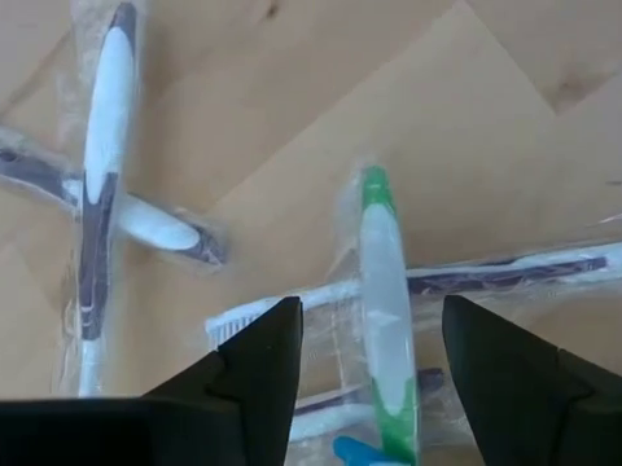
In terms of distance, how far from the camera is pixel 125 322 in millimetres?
172

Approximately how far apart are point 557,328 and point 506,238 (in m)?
0.030

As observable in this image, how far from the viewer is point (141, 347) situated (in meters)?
0.170

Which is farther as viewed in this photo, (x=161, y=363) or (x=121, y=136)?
(x=161, y=363)

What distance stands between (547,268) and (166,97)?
5.57 inches

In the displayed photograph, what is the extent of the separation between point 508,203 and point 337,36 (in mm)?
75

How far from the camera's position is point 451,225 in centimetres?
12.8

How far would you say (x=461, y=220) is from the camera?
0.127m

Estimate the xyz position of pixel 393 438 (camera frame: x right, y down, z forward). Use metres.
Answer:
(0.025, 0.062, 0.124)

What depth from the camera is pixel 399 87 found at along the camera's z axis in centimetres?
13.0

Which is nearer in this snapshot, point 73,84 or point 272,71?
point 272,71

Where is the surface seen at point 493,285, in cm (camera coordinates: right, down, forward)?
(5.5, 1.6, 12.4)

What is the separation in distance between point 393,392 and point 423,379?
1.7 centimetres

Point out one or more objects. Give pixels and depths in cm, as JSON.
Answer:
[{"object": "green-handled toothbrush", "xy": [382, 298], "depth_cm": 12.0}]

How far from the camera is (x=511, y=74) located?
11.9 cm

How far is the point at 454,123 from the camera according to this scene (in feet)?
0.411

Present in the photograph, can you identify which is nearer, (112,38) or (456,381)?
(456,381)

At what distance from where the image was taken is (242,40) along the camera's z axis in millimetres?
145
